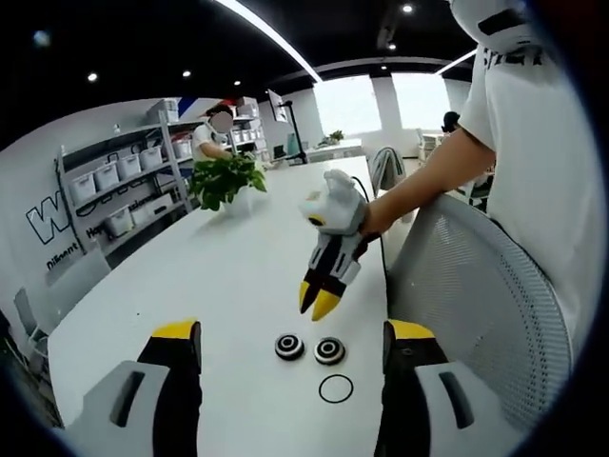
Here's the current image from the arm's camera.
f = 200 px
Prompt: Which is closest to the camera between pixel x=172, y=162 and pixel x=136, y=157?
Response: pixel x=136, y=157

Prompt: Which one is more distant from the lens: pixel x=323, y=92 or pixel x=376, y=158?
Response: pixel x=323, y=92

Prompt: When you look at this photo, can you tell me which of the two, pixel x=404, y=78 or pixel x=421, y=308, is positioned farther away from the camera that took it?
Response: pixel x=404, y=78

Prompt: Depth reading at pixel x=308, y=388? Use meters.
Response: 0.21 metres

